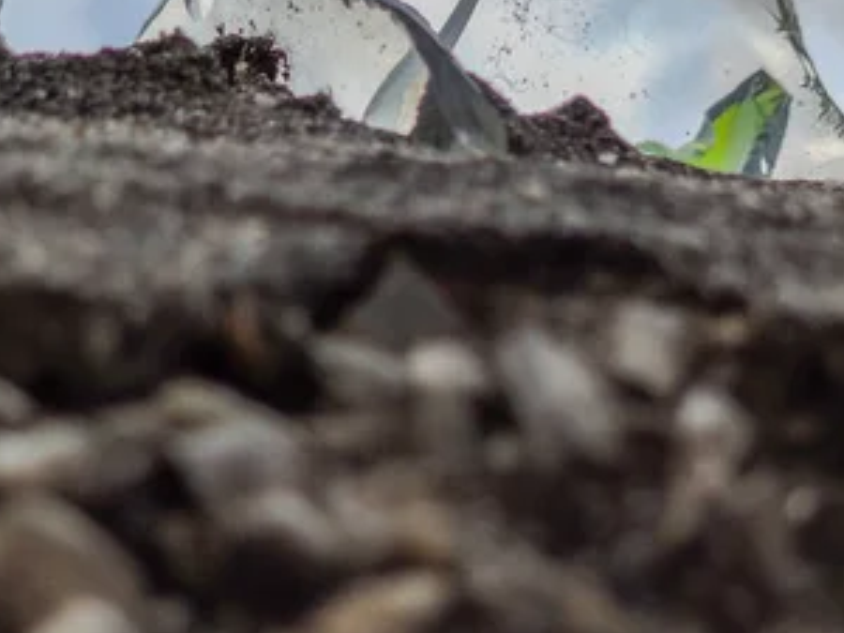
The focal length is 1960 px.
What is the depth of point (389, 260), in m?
0.24
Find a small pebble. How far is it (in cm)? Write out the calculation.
Location: (558, 400)
Edge pixels: (510, 333), (606, 462)
Apparent span = √((606 - 510)² + (462 - 333)²) = 161 px
Physical span ≈ 1.9 cm
Depth = focal length · physical span / apparent span = 1960 · 1.9 / 161 = 23.1 cm
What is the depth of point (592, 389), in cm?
23.3
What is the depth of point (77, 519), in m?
0.22
